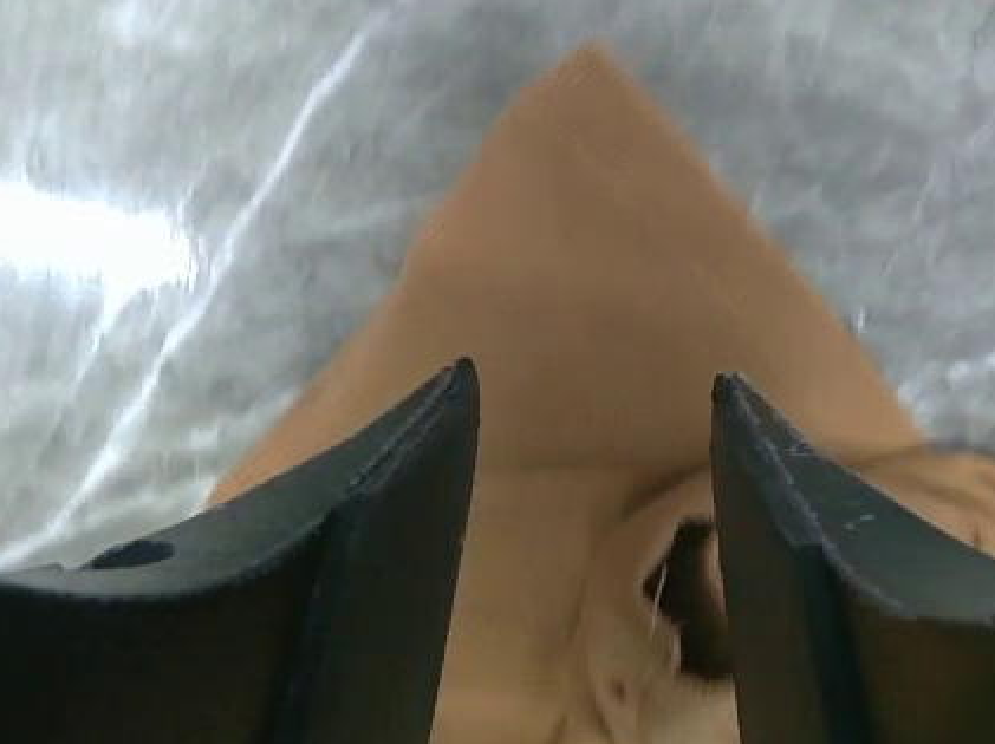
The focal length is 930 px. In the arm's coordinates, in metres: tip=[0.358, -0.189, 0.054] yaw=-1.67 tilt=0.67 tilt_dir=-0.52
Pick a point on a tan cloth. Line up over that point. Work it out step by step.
Tan cloth: pixel (589, 263)
Where the gripper would land: (540, 316)
Gap right in the picture ≈ 0.010 m
Gap up in the picture ≈ 0.010 m
Picture right, in the arm's axes = (cos(yaw), sin(yaw)) = (cos(-1.67), sin(-1.67)) = (-0.099, -0.995)
Picture up, in the arm's axes = (-sin(yaw), cos(yaw)) = (0.995, -0.099)
Move = gap right * picture right + gap up * picture up = 0.010 * (-0.099, -0.995) + 0.010 * (0.995, -0.099) = (0.009, -0.011) m
Goal = tip + move = (0.358, -0.189) + (0.009, -0.011) = (0.367, -0.200) m
Length of the move = sqrt(0.009^2 + (-0.011)^2) = 0.014 m
Already lined up (within 0.02 m)? 0.014 < 0.02, so yes
